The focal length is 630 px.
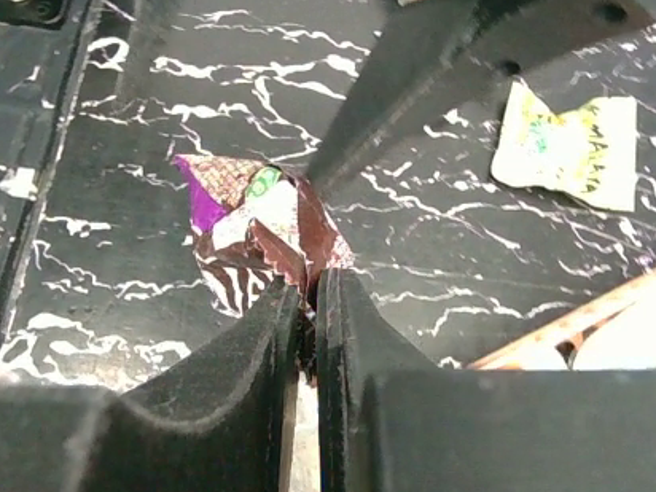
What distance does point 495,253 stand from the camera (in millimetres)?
441

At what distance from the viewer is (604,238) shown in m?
0.46

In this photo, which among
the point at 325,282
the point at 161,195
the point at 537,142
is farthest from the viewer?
the point at 537,142

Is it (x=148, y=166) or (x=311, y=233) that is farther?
(x=148, y=166)

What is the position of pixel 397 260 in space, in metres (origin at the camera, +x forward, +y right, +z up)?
(0.431, 0.048, -0.009)

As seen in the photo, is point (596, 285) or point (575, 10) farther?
point (596, 285)

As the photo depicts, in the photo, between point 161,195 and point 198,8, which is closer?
point 161,195

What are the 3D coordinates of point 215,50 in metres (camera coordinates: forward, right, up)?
(0.463, -0.084, 0.147)

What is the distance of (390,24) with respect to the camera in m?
0.20

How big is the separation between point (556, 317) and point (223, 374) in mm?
390

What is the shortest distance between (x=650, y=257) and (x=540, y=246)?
86mm

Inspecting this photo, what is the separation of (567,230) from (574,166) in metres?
0.05

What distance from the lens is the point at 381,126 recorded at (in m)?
0.18

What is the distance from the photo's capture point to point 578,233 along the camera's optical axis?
0.45 meters

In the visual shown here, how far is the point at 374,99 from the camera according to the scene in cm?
18.8

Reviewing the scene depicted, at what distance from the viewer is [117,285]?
40.5 centimetres

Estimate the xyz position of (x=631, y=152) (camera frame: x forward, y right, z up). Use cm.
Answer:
(45.7, 22.8, 7.1)

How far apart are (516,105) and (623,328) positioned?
0.586 feet

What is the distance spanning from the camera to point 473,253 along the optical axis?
0.44 m

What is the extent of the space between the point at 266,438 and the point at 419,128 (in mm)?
113

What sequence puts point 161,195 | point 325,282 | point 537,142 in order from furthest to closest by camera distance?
point 537,142, point 161,195, point 325,282

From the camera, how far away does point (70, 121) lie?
43.3cm

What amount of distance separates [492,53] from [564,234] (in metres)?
0.33
